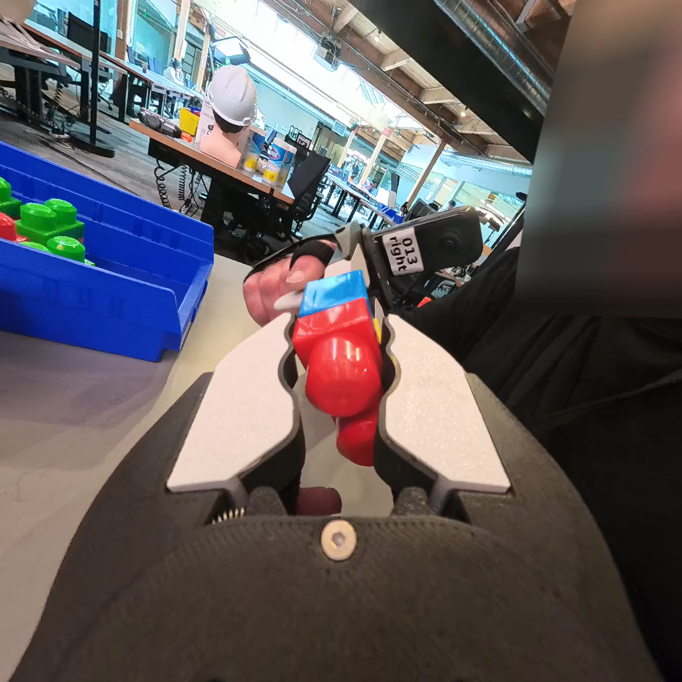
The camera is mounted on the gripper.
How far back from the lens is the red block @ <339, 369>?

10 centimetres

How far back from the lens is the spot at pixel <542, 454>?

7 centimetres

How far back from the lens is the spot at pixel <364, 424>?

11 centimetres

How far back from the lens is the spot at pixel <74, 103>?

343 centimetres

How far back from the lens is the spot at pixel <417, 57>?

341 centimetres

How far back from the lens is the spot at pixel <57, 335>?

27 centimetres

